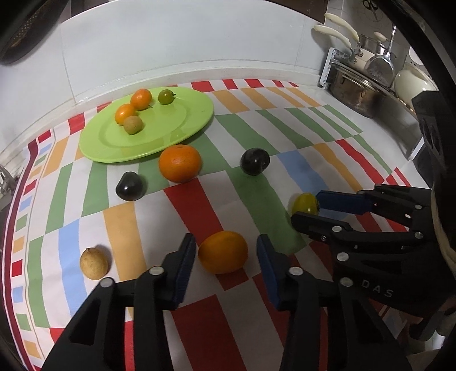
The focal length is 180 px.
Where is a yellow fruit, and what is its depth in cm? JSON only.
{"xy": [224, 252], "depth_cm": 11.1}
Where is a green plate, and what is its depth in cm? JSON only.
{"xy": [103, 142], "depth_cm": 19.9}
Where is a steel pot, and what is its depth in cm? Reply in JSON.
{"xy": [355, 92], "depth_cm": 35.1}
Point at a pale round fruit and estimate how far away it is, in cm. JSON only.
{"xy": [133, 124], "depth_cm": 20.1}
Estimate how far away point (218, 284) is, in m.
0.120
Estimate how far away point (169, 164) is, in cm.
15.3
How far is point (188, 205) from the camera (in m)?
0.158
